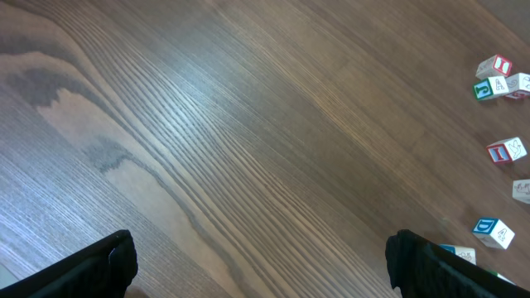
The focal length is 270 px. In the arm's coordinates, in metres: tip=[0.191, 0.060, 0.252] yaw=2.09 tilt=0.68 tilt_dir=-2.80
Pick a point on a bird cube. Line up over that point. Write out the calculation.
Bird cube: at (495, 235)
Where the gripper would land: (235, 217)
Gap right in the image ≈ 0.357 m
Gap up in the image ≈ -0.023 m
Image right, in the arm's axes = (cos(yaw), sin(yaw)) = (cos(2.09), sin(2.09)) = (-0.496, 0.868)
Image up, in the arm's axes = (-sin(yaw), cos(yaw)) = (-0.868, -0.496)
Move = gap right × image right + gap up × image up = 0.357 × (-0.496, 0.868) + (-0.023) × (-0.868, -0.496) = (-0.157, 0.321) m
Goal = tip + move = (0.191, 0.060) + (-0.157, 0.321) = (0.034, 0.381) m
Length of the move = √((-0.157)² + 0.321²) = 0.357 m
Lined up already (within 0.02 m)? 0.357 ≥ 0.02, so no
